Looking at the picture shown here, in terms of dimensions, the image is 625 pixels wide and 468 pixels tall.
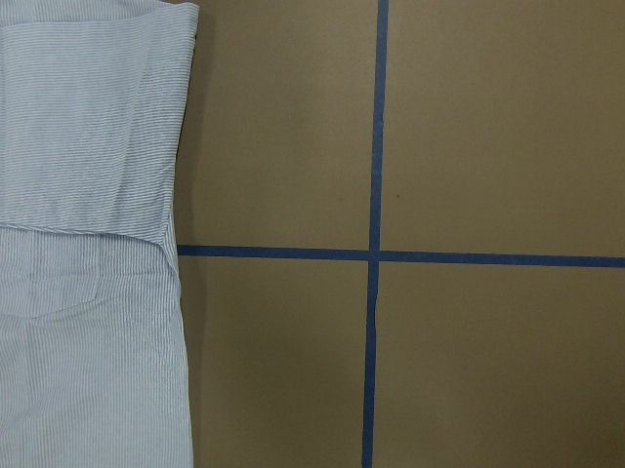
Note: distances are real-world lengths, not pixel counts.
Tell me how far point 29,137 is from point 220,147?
172mm

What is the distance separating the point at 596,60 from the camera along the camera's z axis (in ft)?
1.419

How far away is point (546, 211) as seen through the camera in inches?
16.77

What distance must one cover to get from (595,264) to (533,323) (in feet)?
0.267

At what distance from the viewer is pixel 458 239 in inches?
16.64

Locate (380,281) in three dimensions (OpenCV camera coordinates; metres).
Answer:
(0.062, 0.045, 0.419)

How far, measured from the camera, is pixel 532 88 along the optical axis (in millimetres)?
430

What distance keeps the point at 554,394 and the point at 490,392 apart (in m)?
0.060

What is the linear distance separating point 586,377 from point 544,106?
25.9 cm

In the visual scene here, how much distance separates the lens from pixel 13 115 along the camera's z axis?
411 mm

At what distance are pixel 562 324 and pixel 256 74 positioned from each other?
1.214ft

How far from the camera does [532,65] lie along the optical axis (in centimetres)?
43.0

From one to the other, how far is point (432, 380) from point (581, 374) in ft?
0.465

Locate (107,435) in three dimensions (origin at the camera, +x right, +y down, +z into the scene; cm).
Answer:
(-18.4, 18.2, 40.3)

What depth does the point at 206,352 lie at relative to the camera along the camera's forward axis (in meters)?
0.412

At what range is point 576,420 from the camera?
0.420 metres

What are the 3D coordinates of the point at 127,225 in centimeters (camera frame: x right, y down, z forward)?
(-16.8, -0.6, 40.6)

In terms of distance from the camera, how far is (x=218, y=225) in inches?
16.39
